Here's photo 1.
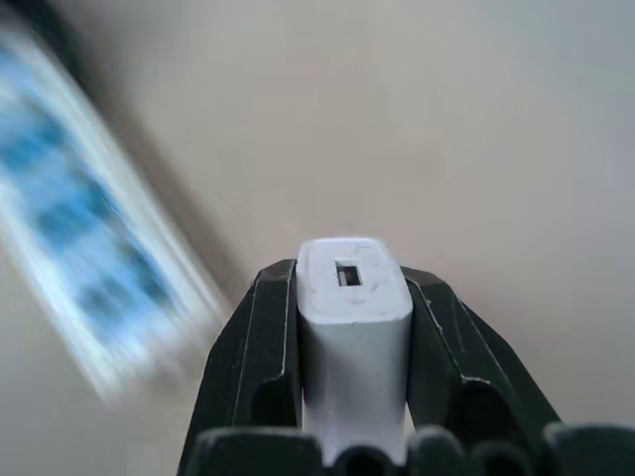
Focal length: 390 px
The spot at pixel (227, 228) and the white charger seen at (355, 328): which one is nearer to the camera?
white charger seen at (355, 328)
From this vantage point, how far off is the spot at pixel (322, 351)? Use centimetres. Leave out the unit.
7.3
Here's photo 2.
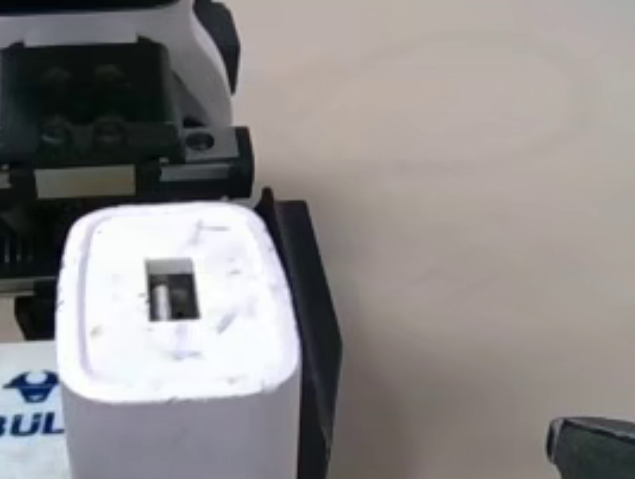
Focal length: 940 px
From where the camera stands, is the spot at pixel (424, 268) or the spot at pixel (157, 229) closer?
spot at pixel (157, 229)
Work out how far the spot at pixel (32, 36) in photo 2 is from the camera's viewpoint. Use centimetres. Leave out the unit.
18.4
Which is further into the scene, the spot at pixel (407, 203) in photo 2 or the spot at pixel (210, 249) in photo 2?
spot at pixel (407, 203) in photo 2
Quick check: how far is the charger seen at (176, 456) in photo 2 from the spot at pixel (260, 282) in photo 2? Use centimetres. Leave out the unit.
2.2
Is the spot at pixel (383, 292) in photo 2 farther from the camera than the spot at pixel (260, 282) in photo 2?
Yes
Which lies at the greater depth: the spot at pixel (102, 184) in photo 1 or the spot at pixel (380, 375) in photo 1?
spot at pixel (102, 184) in photo 1
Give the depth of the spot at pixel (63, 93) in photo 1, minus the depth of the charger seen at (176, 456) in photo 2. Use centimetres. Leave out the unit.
9.6
